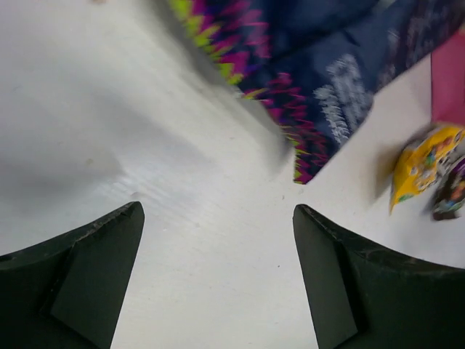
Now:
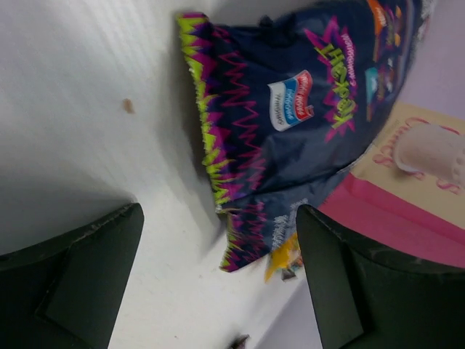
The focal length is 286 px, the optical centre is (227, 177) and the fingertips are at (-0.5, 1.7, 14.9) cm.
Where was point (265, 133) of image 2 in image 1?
out of view
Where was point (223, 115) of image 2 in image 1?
out of view
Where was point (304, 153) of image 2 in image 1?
out of view
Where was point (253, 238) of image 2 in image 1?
[303, 129]
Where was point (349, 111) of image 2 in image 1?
out of view
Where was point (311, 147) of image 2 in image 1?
out of view
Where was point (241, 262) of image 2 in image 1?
[312, 168]
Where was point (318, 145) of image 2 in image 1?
out of view
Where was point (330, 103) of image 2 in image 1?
out of view
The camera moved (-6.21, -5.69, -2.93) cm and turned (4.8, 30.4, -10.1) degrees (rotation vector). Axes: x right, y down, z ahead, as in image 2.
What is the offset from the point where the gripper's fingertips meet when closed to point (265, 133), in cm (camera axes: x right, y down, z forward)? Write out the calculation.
In image 1: out of view, so can't triangulate
Estimated depth: about 14.1 cm
Right of the camera = (x - centre x) * depth / focal length = (265 - 227) * 14.1 / 286 = 1.9 cm
Down from the camera = (y - centre y) * depth / focal length = (133 - 177) * 14.1 / 286 = -2.2 cm
Offset = (right, down, depth) - fingertips = (1.9, -2.2, 14.1) - (-0.5, 1.7, 14.9) = (2.4, -3.9, -0.8) cm
If I closed now, would that point be between the fingertips? no
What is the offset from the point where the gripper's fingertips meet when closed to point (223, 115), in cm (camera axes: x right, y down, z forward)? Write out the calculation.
In image 1: out of view, so can't triangulate
Estimated depth: about 13.5 cm
Right of the camera = (x - centre x) * depth / focal length = (223 - 227) * 13.5 / 286 = -0.2 cm
Down from the camera = (y - centre y) * depth / focal length = (115 - 177) * 13.5 / 286 = -2.9 cm
Offset = (right, down, depth) - fingertips = (-0.2, -2.9, 13.5) - (-0.5, 1.7, 14.9) = (0.3, -4.6, -1.4) cm
If I closed now, would that point be between the fingertips? no
